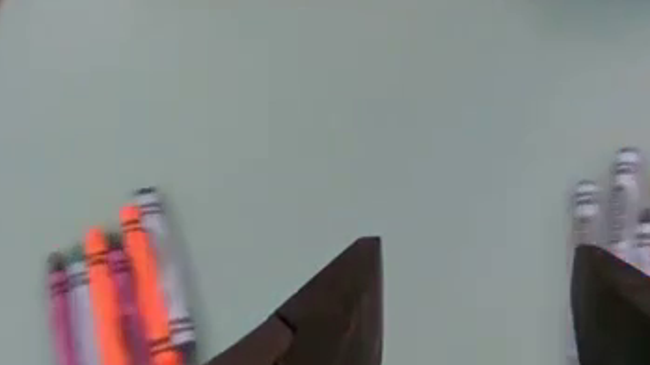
1. in the picture how much farther away the spot at pixel (x=269, y=90) is than the spot at pixel (x=494, y=323)
8.2 centimetres
2. Does the camera see the spot at pixel (x=129, y=32) from a shorter distance than the spot at pixel (x=194, y=326)? True or false?
False
3. How far does the spot at pixel (x=410, y=343) lie from the point of view of this shot?
25.2 centimetres
4. If I'm looking through this camera, how far away is the spot at pixel (x=349, y=343)?
7.4 centimetres
5. how far away is the spot at pixel (x=373, y=354) from the camera in this shot
9.2 centimetres
